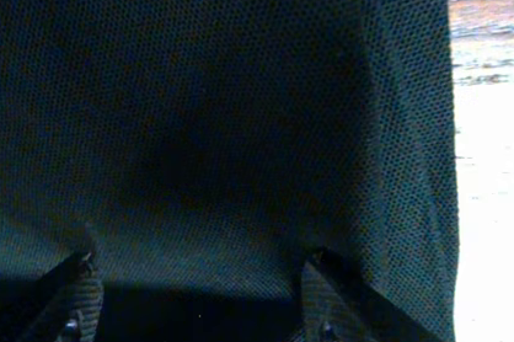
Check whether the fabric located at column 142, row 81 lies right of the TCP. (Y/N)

N

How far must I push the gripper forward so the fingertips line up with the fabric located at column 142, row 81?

1.1 centimeters

